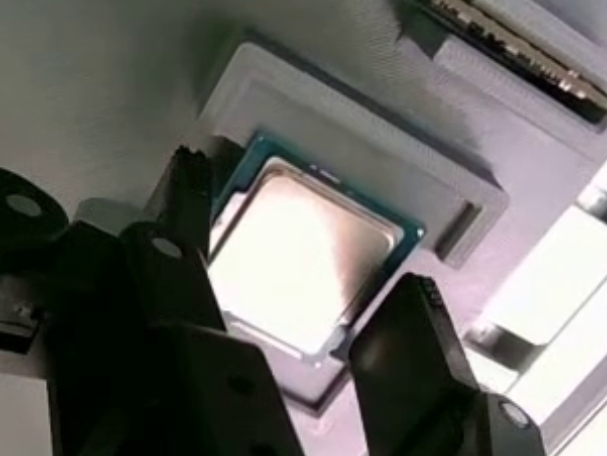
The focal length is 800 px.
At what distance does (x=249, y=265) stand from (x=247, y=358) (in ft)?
0.201

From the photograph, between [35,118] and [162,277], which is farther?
[35,118]

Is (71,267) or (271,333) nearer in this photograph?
(71,267)

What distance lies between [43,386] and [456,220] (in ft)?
0.324

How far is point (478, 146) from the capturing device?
16.1cm

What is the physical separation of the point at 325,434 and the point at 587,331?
65mm

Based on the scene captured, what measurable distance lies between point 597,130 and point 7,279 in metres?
0.095

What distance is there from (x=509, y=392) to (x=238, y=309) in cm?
7.7

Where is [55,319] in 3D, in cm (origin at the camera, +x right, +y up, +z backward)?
(-3.4, -1.2, -10.5)

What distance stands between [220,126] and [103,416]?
0.063 metres

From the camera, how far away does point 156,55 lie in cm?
14.9

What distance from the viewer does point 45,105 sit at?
151 millimetres

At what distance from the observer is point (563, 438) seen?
0.202m

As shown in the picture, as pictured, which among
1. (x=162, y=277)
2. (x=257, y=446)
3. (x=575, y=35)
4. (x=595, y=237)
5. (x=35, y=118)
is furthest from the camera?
(x=595, y=237)

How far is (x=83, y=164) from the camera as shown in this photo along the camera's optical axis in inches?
6.15

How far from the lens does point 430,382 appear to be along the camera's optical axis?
129 millimetres

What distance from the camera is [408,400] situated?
0.435 ft

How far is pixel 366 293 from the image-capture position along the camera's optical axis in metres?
0.158

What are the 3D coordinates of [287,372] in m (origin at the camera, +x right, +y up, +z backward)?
(-0.004, -0.031, -0.168)

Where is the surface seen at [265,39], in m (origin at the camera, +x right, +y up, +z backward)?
(-0.007, 0.034, -0.149)

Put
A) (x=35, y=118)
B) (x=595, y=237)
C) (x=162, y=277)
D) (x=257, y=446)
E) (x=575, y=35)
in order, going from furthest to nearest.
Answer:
1. (x=595, y=237)
2. (x=35, y=118)
3. (x=575, y=35)
4. (x=162, y=277)
5. (x=257, y=446)

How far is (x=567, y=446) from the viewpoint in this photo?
0.202 m

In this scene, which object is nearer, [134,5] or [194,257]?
[194,257]
